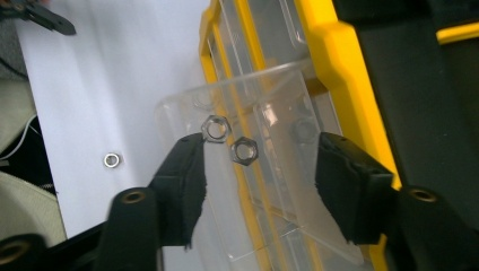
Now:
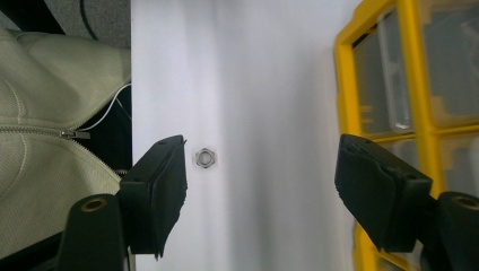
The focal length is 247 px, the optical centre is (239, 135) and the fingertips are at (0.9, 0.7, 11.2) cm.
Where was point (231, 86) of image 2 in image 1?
[124, 101]
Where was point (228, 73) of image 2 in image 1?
[120, 91]
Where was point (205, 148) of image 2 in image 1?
[110, 153]
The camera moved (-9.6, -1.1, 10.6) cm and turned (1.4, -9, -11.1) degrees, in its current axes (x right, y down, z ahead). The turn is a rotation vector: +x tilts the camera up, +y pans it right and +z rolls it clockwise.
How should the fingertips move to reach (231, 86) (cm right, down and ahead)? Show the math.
Match in image 1: (124, 101)
Lens distortion: small
Corrected for the turn = (124, 101) rotated by (-1.4, 9, 11.1) degrees = (176, 92)
Disparity in x = 176 - 231 = -55 px
Pixels from centre = 176 - 239 = -63 px
Depth = (focal length · move right - pixels from centre · move ahead) / disparity = (247 · (-9.6) - (-63) · 10.6) / (-55) = (-2371.2 - (-667.8)) / (-55) = -1703.4 / (-55) = 31.0 cm
Right of the camera = (x - centre x) · depth / focal length = (231 - 239) · 31.0 / 247 = -1.0 cm
Down from the camera = (y - centre y) · depth / focal length = (86 - 135) · 31.0 / 247 = -6.1 cm
Offset = (right, down, depth) - fingertips = (-1.0, -6.1, 31.0) - (0.9, 0.7, 11.2) = (-1.9, -6.8, 19.8) cm
Between the fingers? no
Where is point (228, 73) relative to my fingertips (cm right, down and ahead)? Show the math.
Match in image 1: (120, 91)
Lens distortion: small
Corrected for the turn = (120, 91) rotated by (-1.4, 9, 11.1) degrees = (174, 82)
Disparity in x = 174 - 228 = -54 px
Pixels from centre = 174 - 239 = -65 px
Depth = (focal length · move right - pixels from centre · move ahead) / disparity = (247 · (-9.6) - (-65) · 10.6) / (-54) = (-2371.2 - (-689)) / (-54) = -1682.2 / (-54) = 31.2 cm
Right of the camera = (x - centre x) · depth / focal length = (228 - 239) · 31.2 / 247 = -1.4 cm
Down from the camera = (y - centre y) · depth / focal length = (73 - 135) · 31.2 / 247 = -7.8 cm
Offset = (right, down, depth) - fingertips = (-1.4, -7.8, 31.2) - (0.9, 0.7, 11.2) = (-2.3, -8.5, 20.0) cm
Between the fingers? no
